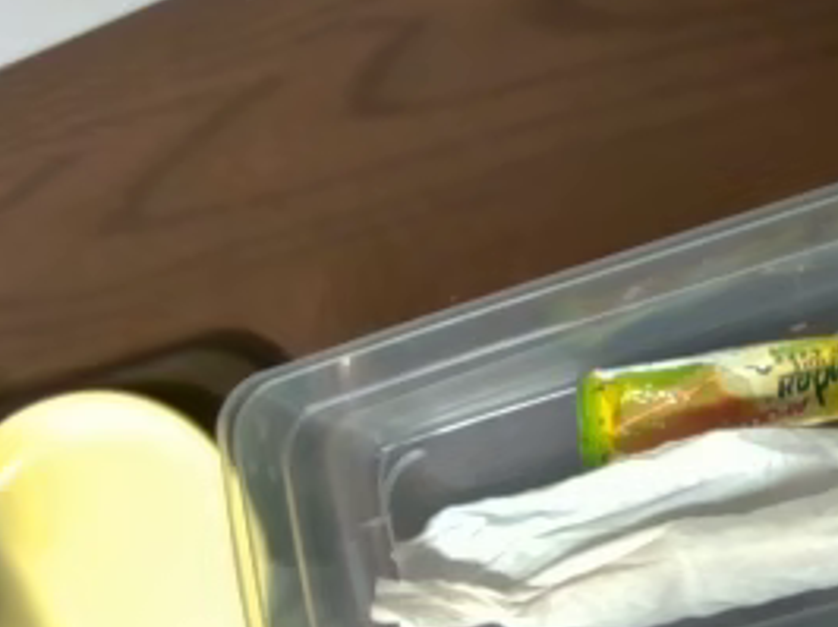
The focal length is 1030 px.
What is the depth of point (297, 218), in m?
0.466
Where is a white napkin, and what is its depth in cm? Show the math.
Pixel: (741, 518)
Endpoints: (621, 460), (659, 626)
Span in the image = √((659 - 621)² + (626 - 460)²) = 170 px
Actual span ≈ 6.2 cm
Distance = focal length × actual span / span in the image = 1030 × 6.2 / 170 = 37.6 cm
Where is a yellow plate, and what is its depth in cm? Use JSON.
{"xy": [70, 603], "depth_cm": 46.2}
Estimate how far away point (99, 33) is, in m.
0.515
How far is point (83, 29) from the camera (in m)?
0.518
